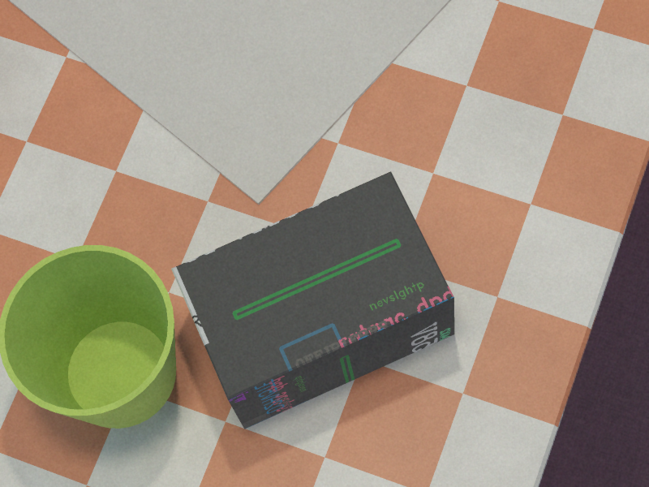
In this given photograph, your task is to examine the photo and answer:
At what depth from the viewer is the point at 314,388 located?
793 mm

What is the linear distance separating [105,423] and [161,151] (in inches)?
6.48

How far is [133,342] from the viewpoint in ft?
2.701

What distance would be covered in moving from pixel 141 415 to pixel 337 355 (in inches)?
4.27

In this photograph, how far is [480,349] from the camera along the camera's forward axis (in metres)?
0.811

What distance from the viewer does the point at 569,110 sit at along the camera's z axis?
33.55 inches

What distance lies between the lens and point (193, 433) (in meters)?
0.808

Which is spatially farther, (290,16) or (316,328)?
(290,16)

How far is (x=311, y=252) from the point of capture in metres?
0.769

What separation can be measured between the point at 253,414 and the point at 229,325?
2.19 inches

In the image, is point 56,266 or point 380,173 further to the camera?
point 380,173

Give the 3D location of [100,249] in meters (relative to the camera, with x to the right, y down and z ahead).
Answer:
(-0.108, 0.003, 0.761)

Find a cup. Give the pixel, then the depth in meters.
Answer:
(91, 337), 0.826 meters

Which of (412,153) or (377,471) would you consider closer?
(377,471)

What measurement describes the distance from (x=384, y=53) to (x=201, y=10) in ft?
0.353

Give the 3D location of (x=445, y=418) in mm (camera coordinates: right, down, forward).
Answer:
(62, 89, 800)

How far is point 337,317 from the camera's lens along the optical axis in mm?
756

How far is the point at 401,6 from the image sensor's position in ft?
2.884
